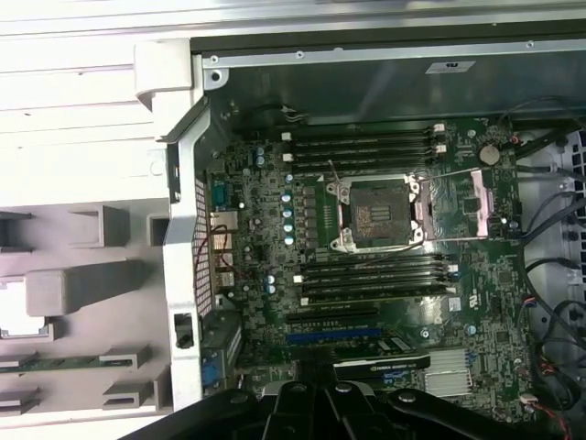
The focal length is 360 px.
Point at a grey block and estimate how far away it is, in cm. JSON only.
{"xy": [58, 292], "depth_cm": 22.5}
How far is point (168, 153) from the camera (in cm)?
22.1
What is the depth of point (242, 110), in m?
0.303
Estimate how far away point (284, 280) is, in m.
0.354
